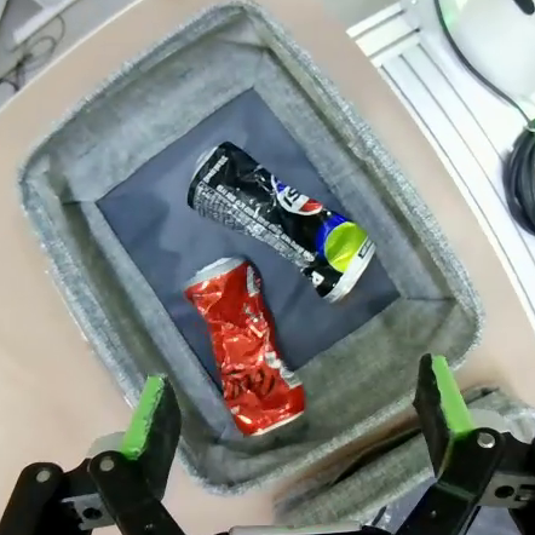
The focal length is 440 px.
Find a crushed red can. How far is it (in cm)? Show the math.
Position in the image: (263, 392)
Edge pixels: (212, 264), (277, 427)
Apparent size = √((277 − 212)² + (427 − 264)²) = 175 px
Physical size ≈ 12.2 cm
Depth = focal length × physical size / apparent size = 440 × 12.2 / 175 = 30.7 cm
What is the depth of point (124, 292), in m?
0.344
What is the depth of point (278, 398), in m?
0.286
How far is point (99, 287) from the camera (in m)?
0.313
